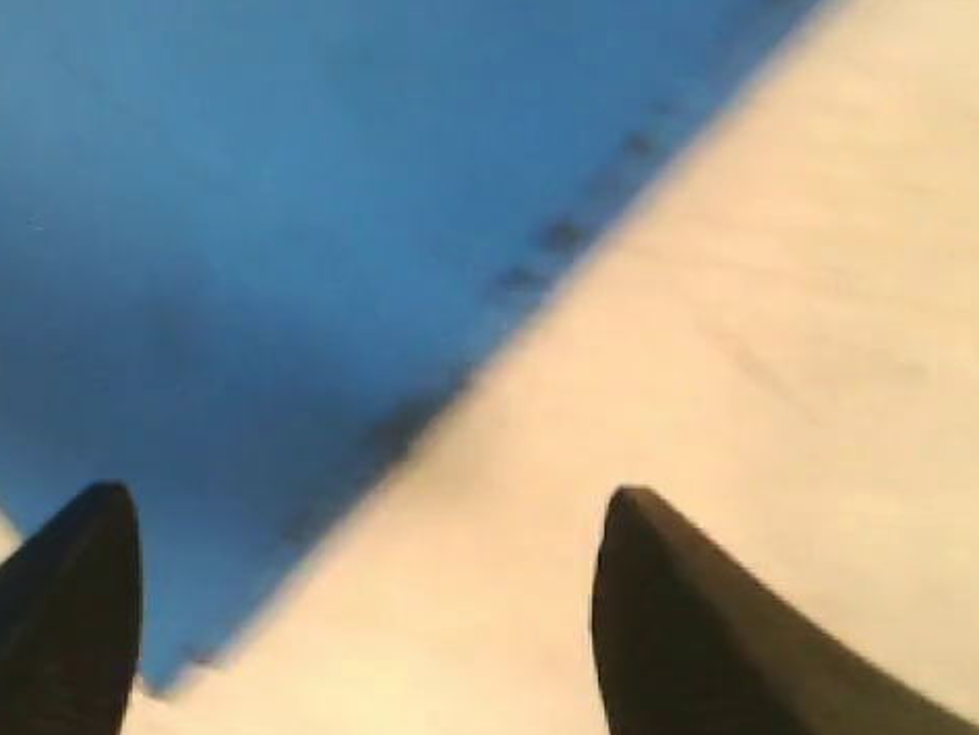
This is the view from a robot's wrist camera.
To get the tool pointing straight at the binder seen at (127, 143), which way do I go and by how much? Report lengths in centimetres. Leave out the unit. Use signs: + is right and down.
-3.9, -3.5
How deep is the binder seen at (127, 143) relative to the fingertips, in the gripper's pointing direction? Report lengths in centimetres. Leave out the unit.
6.3
